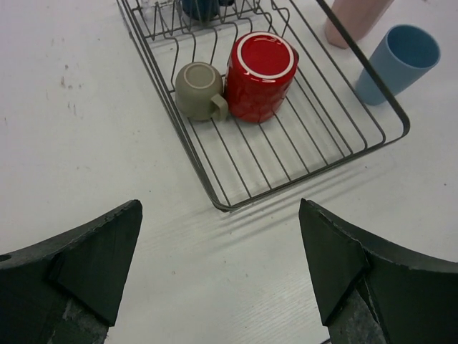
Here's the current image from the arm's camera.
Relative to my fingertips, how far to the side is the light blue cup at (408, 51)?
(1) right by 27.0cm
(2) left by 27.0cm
(1)
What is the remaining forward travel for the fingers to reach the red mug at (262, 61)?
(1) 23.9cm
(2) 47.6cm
(1)
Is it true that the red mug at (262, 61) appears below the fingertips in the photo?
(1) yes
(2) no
(2)
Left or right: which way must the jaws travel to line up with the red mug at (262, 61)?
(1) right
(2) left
(1)
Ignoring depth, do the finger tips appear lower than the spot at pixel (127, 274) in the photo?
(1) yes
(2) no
(2)
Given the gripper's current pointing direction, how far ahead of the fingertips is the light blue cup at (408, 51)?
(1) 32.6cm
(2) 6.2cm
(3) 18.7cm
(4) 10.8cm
(1)
